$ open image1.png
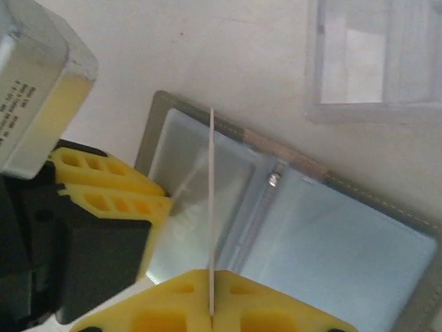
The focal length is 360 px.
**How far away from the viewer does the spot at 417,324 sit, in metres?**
0.142

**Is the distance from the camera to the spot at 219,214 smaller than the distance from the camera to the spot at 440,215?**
no

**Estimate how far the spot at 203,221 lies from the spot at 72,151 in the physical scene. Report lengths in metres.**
0.072

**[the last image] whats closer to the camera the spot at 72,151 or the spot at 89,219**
spot at 89,219

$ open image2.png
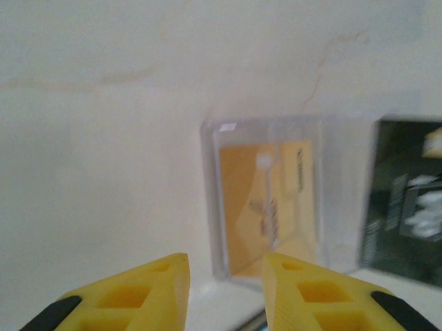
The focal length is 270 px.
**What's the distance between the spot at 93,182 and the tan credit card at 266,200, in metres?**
0.097

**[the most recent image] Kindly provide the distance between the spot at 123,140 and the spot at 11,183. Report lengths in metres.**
0.052

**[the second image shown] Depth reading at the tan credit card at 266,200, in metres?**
0.165

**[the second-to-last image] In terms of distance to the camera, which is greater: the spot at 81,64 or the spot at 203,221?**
spot at 203,221

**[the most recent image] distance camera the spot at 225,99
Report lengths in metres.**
0.178

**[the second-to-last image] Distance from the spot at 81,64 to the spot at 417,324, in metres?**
0.152

